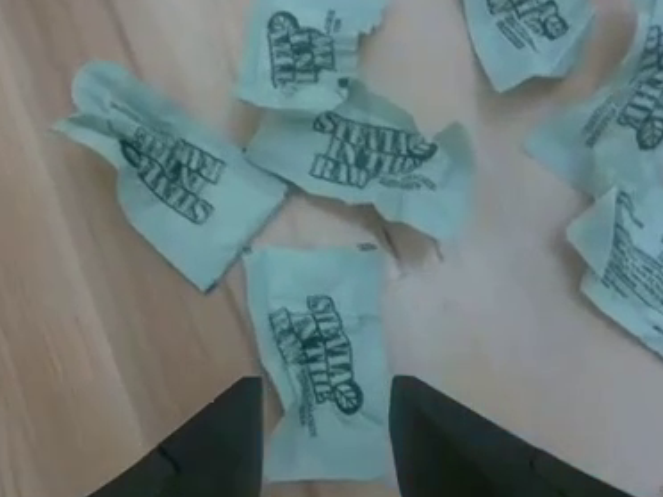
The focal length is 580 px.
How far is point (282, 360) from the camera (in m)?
0.147
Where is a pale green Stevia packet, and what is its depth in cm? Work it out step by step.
Position in the image: (202, 200)
Endpoints: (73, 99), (248, 241)
Size in pixels = sqrt((248 - 73)**2 + (241 - 99)**2) = 225 px
Actual size ~ 5.8 cm
Distance from the camera = focal length * actual size / size in pixels = 580 * 5.8 / 225 = 15.0 cm
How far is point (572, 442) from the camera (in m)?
0.141
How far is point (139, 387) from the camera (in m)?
0.148
